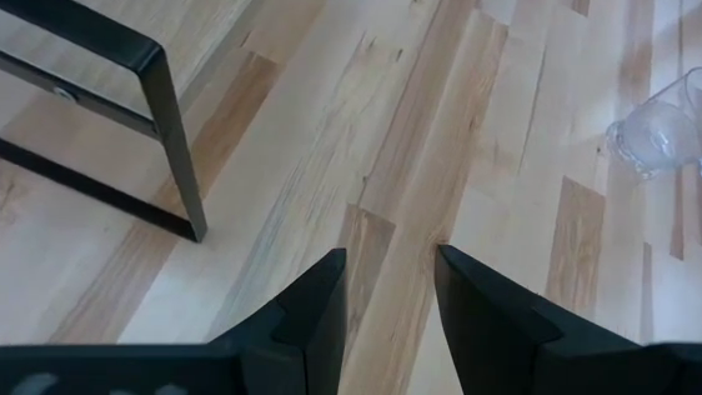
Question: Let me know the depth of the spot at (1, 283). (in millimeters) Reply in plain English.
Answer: The spot at (1, 283) sits 228 millimeters from the camera.

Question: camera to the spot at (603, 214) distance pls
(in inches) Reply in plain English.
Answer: The spot at (603, 214) lies at roughly 14.4 inches from the camera.

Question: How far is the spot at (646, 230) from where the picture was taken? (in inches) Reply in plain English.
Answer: From the lens, the spot at (646, 230) is about 14.7 inches away.

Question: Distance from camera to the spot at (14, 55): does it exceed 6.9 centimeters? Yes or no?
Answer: Yes.

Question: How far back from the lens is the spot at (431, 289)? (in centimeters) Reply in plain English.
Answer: Measured from the camera, the spot at (431, 289) is 29.7 centimeters away.

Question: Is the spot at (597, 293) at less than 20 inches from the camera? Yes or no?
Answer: Yes.

